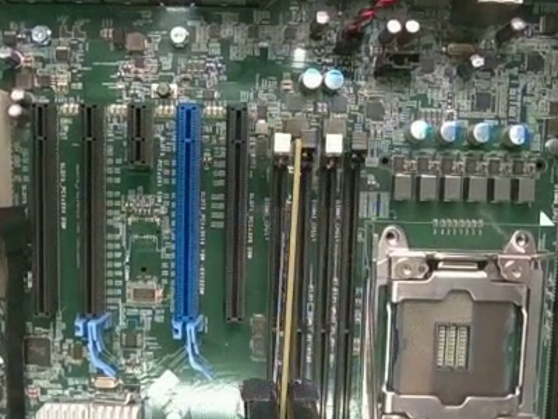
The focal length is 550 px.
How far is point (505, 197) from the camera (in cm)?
22.8
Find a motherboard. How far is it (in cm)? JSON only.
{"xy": [279, 194], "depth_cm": 23.6}
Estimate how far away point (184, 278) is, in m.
0.231
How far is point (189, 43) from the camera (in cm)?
23.2
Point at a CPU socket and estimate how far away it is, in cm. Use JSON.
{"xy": [452, 321], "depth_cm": 23.8}
